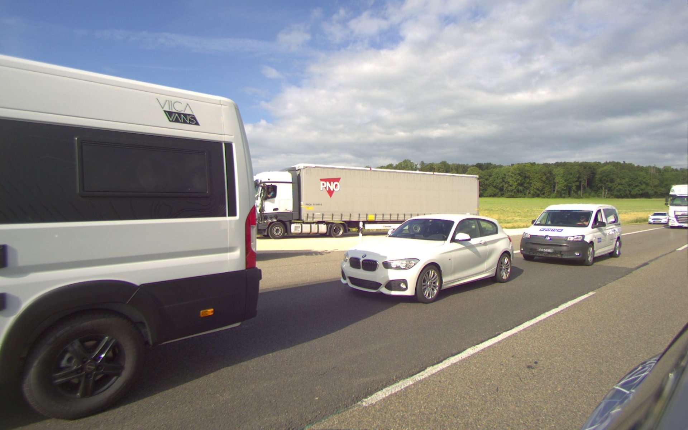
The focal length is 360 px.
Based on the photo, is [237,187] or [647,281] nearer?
[237,187]

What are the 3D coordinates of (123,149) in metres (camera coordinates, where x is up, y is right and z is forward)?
(0.46, -1.67, 2.76)

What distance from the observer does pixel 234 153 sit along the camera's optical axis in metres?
3.23

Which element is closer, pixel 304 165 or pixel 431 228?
pixel 431 228

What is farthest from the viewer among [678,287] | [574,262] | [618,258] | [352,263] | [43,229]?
[618,258]

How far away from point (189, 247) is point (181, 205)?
34 cm

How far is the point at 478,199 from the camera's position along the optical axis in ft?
84.5

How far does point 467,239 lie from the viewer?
21.0ft

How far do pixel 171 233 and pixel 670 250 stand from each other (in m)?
17.8

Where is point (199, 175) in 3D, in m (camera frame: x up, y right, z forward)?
(0.30, -1.23, 3.13)

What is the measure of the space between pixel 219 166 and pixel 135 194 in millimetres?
730

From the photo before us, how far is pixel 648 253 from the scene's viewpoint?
491 inches

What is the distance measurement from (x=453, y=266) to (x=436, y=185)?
18.7 m

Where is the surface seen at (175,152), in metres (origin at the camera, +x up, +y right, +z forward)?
(0.47, -1.38, 2.98)

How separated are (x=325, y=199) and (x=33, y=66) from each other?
59.6 ft

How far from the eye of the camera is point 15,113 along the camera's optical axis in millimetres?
2335

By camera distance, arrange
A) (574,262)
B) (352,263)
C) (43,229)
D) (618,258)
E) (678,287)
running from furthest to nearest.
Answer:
(618,258)
(574,262)
(678,287)
(352,263)
(43,229)

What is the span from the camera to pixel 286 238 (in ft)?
64.0

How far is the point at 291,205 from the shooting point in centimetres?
1974

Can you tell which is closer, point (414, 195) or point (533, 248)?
point (533, 248)

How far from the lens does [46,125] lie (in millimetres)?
2486

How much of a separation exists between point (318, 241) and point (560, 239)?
1056 centimetres

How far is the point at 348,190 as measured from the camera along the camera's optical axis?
21.2m
